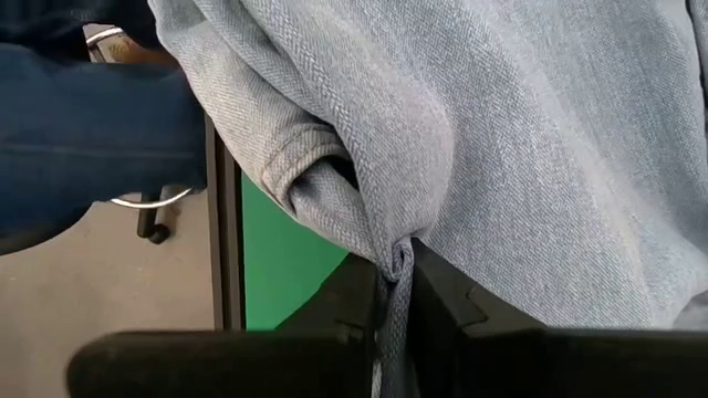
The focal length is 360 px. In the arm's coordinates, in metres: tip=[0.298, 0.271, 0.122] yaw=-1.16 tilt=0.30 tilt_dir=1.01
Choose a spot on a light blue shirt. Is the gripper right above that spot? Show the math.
Light blue shirt: at (381, 249)
Going straight down, the gripper lands at: (401, 212)
Error right in the picture ≈ 0.000 m
Error up in the picture ≈ 0.009 m, ignoring height (the point only appears below the landing spot because of the viewpoint)
Picture right, in the arm's axes = (cos(yaw), sin(yaw)) = (cos(-1.16), sin(-1.16)) = (0.399, -0.917)
Picture up, in the arm's axes = (-sin(yaw), cos(yaw)) = (0.917, 0.399)
Move = error right * picture right + error up * picture up = 0.000 * (0.399, -0.917) + 0.009 * (0.917, 0.399) = (0.008, 0.004) m
Goal = tip + move = (0.298, 0.271) + (0.008, 0.004) = (0.306, 0.275) m
Distance to move = sqrt(0.008^2 + 0.004^2) = 0.009 m
Lined up (within 0.02 m)? 0.009 < 0.02, so yes
